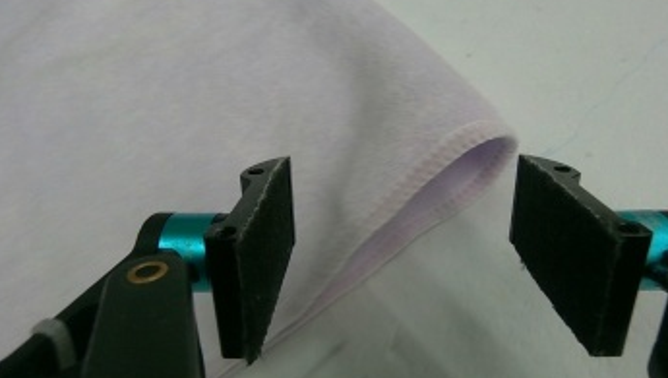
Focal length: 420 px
The surface at (583, 84) is at a depth of 5.7 inches.
The distance from the camera to the surface at (64, 270) is 5.5 inches.
The camera's distance to the surface at (368, 31) comes out to 6.2 inches.
Relative to the camera, the surface at (401, 152) sits at a depth of 4.5 inches.
Between the surface at (334, 262) and the surface at (109, 154), the nearer to the camera turns out to be the surface at (334, 262).
Seen from the camera, the surface at (332, 64) lies at a depth of 6.3 inches.
Between the surface at (334, 262) and the surface at (64, 270), the distance is 3.4 inches.
